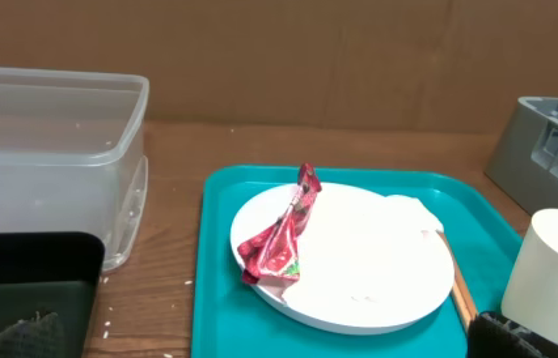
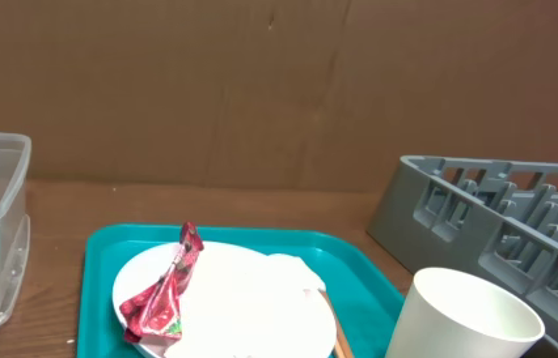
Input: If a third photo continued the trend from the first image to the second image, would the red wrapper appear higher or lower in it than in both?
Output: lower
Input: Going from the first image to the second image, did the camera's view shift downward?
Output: no
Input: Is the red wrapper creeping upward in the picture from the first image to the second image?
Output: no
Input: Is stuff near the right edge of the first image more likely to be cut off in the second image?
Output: no
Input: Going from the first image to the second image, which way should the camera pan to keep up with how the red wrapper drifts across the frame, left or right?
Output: left
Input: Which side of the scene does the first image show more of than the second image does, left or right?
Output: left
